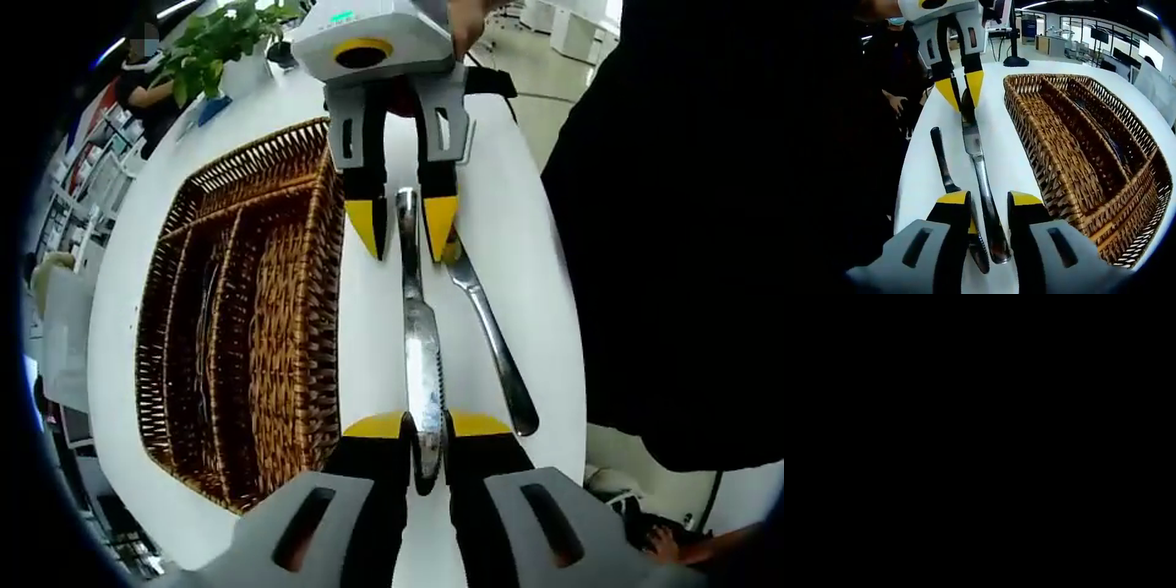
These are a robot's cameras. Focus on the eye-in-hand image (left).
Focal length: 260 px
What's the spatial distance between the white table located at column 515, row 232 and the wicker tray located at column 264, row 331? About 22.6 centimetres
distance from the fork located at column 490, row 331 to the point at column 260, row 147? About 29.9 centimetres
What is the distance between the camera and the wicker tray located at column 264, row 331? About 19.1 centimetres
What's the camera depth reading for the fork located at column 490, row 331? About 17.7 centimetres
